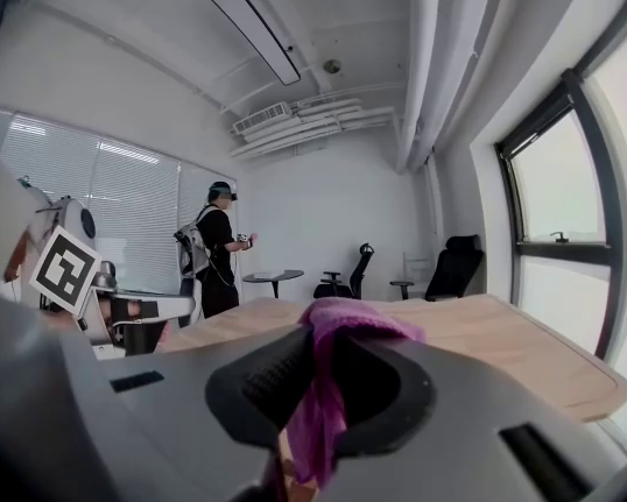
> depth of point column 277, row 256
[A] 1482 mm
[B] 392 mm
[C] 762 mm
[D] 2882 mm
[D]
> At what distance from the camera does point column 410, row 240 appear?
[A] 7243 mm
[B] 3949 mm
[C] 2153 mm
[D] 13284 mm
[C]
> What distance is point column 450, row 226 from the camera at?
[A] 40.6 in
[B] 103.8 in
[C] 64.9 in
[C]
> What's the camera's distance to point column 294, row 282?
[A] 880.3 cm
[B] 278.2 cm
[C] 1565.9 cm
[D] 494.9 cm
[B]
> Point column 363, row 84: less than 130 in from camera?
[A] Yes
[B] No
[A]
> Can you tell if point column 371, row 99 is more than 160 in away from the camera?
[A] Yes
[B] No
[B]
